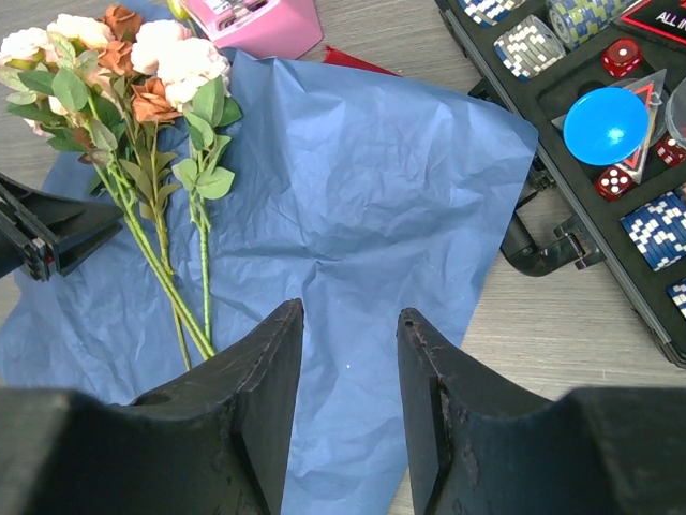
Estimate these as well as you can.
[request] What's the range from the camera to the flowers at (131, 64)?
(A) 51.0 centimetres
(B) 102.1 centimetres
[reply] (A) 51.0 centimetres
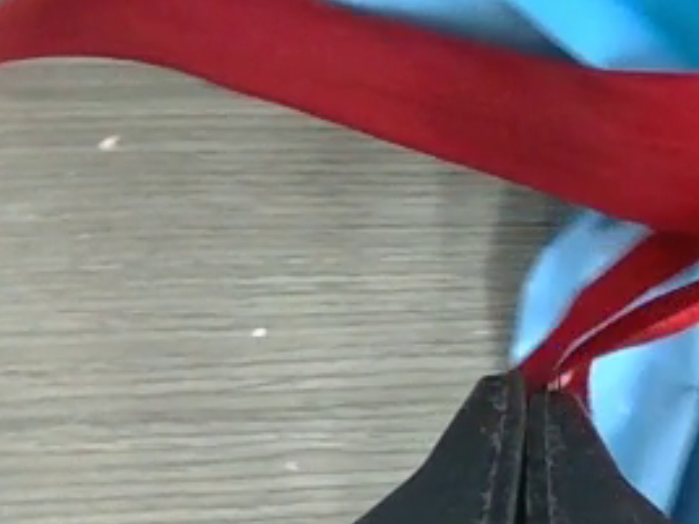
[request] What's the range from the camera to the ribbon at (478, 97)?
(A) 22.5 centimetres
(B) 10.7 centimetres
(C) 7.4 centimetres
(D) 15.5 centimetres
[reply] (D) 15.5 centimetres
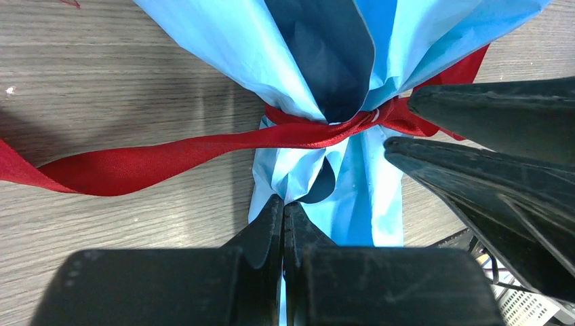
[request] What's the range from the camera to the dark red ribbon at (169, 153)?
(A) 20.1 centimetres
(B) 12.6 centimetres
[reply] (B) 12.6 centimetres
